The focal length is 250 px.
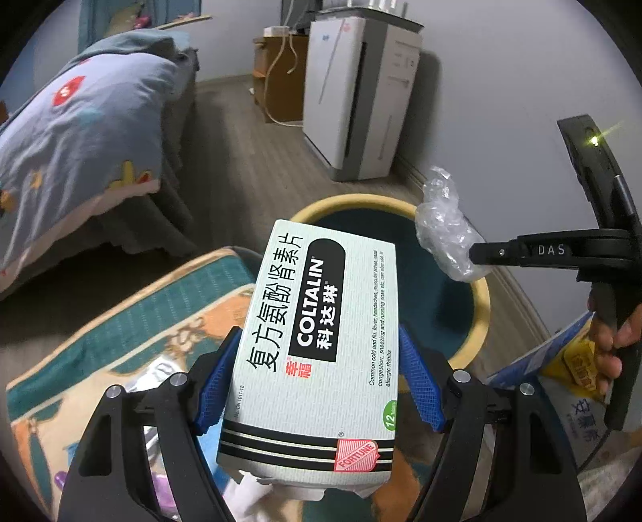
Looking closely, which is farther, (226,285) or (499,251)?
(226,285)

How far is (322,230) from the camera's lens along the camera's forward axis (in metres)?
0.133

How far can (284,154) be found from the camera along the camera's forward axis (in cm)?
91.9

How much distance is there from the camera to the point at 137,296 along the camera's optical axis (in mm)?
233

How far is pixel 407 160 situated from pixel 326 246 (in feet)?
2.816

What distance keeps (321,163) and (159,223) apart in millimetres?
645

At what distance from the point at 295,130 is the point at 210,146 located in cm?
42.1

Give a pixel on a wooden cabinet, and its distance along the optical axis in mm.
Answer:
[277,76], 932 mm

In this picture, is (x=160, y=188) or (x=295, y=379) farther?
(x=160, y=188)

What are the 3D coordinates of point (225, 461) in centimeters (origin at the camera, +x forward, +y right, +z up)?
(6.5, -3.6, -7.3)

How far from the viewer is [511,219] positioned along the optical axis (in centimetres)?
49.6

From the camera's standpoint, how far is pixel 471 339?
214 mm

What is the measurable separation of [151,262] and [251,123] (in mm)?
962

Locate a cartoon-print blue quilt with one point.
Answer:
[76,133]

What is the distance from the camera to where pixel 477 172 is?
560 millimetres

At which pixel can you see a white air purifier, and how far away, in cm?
(357, 96), 58.3 cm

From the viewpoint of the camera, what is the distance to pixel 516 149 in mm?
414

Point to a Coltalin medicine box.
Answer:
(317, 341)

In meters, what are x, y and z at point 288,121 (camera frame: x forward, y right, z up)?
(1.157, -0.177, 0.768)

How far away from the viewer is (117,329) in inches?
8.05

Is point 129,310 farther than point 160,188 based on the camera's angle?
No
